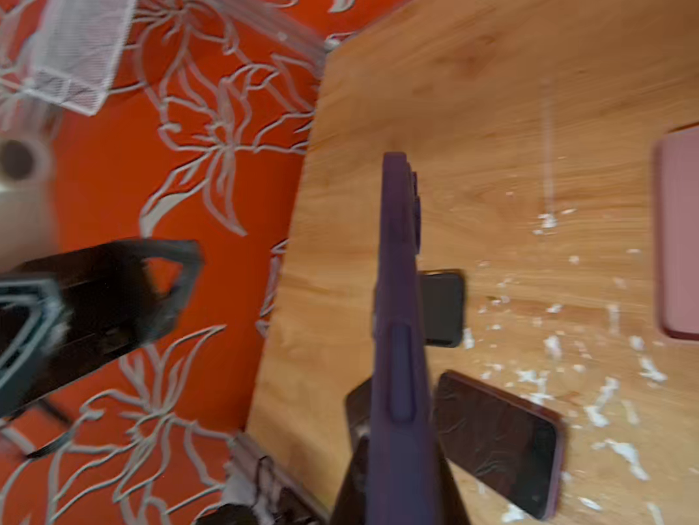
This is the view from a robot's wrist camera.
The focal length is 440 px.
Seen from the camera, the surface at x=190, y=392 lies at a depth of 838 millimetres.
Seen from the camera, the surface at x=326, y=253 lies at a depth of 734 millimetres.
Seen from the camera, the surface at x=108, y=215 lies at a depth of 755 millimetres.
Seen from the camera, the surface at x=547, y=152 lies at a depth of 411 millimetres.
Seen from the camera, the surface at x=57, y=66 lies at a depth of 638 millimetres.
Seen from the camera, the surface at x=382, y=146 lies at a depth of 658 millimetres.
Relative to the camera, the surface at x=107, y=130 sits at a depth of 745 millimetres.
